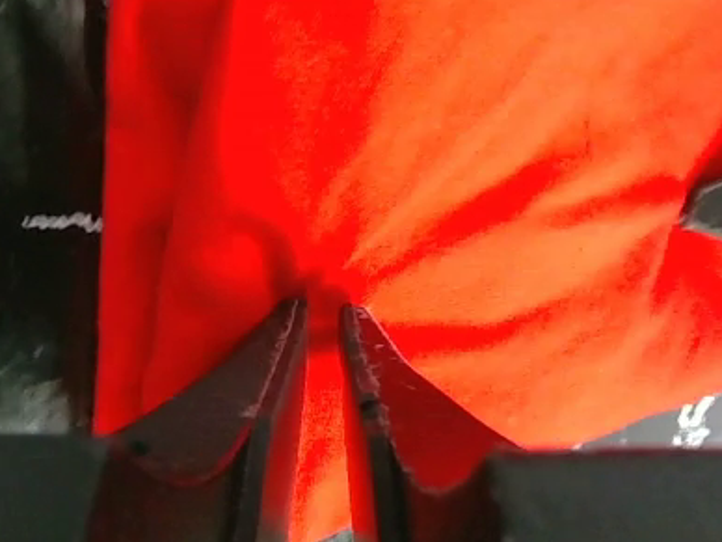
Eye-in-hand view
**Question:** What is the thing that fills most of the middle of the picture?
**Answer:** It is a piece of bright red-orange fabric with creases in it.

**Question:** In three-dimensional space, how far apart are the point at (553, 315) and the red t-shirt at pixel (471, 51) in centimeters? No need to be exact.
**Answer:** 8

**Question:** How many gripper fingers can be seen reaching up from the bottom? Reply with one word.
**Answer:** Two

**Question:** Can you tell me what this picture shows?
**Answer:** A close-up view shows two dark gripper fingers reaching over wrinkled red-orange fabric, with dark surfaces around its edges.

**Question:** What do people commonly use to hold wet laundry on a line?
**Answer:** Clothes pegs

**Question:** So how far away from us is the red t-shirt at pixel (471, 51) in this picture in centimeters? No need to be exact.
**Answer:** 15

